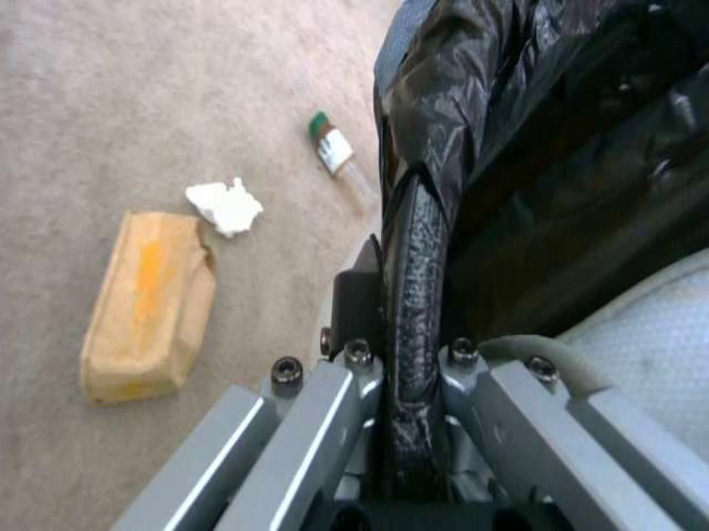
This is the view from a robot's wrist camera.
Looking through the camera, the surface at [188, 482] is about 6 centimetres away.
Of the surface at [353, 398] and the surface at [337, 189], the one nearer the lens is the surface at [353, 398].
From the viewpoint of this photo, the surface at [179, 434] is 41 centimetres away.
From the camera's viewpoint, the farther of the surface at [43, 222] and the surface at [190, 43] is the surface at [190, 43].
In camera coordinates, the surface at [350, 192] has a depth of 73 centimetres.
